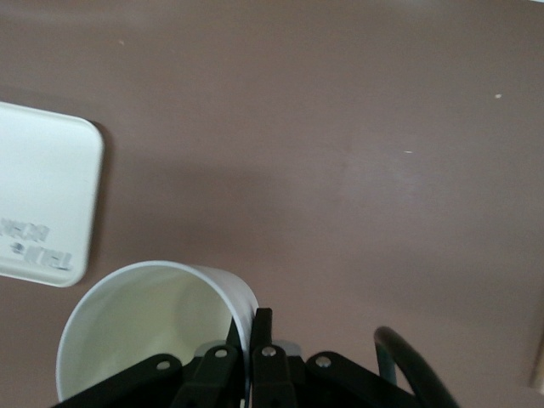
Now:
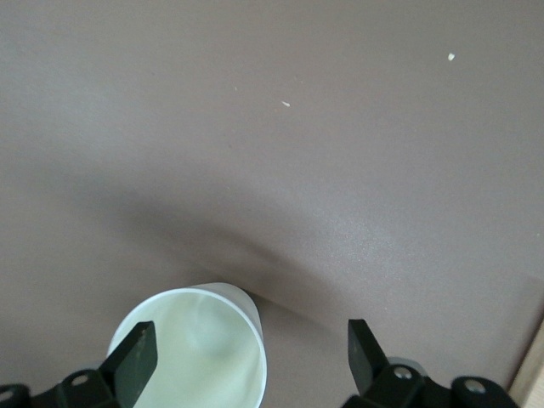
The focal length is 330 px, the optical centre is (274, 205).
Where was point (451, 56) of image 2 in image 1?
[498, 95]
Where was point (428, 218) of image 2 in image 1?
[505, 194]
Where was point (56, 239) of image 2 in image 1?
[302, 265]
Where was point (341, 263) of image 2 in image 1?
[463, 232]
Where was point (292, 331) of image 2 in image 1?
[446, 274]
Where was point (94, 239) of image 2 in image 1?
[324, 259]
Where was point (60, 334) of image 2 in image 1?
[322, 313]
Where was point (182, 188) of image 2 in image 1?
[365, 217]
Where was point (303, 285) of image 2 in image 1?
[445, 249]
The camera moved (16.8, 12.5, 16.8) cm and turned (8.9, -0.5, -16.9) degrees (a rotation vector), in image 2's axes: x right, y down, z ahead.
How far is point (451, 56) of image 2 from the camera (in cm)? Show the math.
Same point in image 1: (498, 95)
Lens distortion: small
Corrected for the turn = (498, 95) rotated by (-8.9, 0.5, 16.9) degrees = (512, 216)
Disparity in y = 216 − 56 = 160 px
Pixels from centre = 216 − 205 = 11 px
Depth = (focal length × move down − pixels from centre × move ahead) / disparity = (330 × 12.5 − 11 × 16.8) / 160 = (4125 − 184.8) / 160 = 3940.2 / 160 = 24.6 cm
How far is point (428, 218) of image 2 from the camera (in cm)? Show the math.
Same point in image 1: (505, 194)
Lens distortion: small
Corrected for the turn = (505, 194) rotated by (-8.9, 0.5, 16.9) degrees = (500, 315)
Disparity in y = 315 − 218 = 97 px
Pixels from centre = 315 − 205 = 110 px
Depth = (focal length × move down − pixels from centre × move ahead) / disparity = (330 × 12.5 − 110 × 16.8) / 97 = (4125 − 1848) / 97 = 2277 / 97 = 23.5 cm
